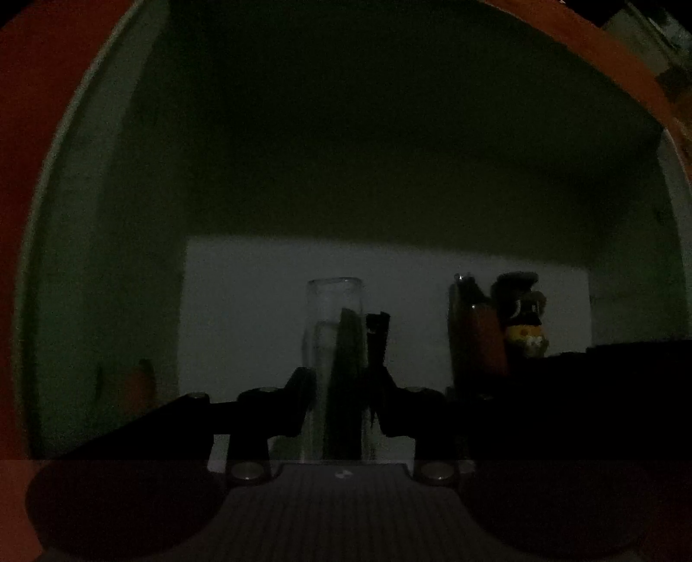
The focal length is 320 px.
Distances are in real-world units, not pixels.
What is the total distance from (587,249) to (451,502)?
29.9 centimetres

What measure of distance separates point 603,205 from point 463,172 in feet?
0.508

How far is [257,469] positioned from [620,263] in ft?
1.017

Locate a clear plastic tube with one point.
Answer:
(333, 329)

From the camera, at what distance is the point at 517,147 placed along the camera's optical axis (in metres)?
0.208

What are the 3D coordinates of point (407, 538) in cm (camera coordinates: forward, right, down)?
(4.2, 1.1, 3.8)

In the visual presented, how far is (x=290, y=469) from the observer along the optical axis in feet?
0.202

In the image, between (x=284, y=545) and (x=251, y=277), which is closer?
(x=284, y=545)

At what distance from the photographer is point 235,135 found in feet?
0.678

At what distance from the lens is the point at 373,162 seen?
21.8 cm

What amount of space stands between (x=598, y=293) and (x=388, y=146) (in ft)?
0.744

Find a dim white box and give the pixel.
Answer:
(108, 260)

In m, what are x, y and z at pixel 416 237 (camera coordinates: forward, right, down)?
(0.216, 0.052, -0.046)

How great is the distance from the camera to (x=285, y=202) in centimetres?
20.6

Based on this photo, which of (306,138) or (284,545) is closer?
(284,545)

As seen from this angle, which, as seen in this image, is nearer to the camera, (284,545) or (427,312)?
(284,545)

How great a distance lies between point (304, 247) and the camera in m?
0.205

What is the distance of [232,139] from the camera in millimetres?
206

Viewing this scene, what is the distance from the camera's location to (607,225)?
0.223m
